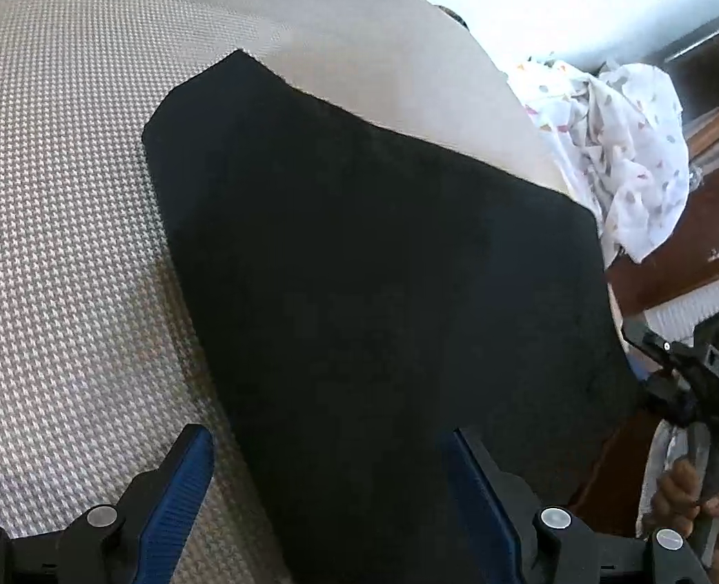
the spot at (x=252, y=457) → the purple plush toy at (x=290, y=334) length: Can't see any purple plush toy
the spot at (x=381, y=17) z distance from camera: 14.6 inches
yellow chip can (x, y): Yellow chip can not found
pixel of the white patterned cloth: (x=622, y=157)
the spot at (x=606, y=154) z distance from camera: 33.7 inches
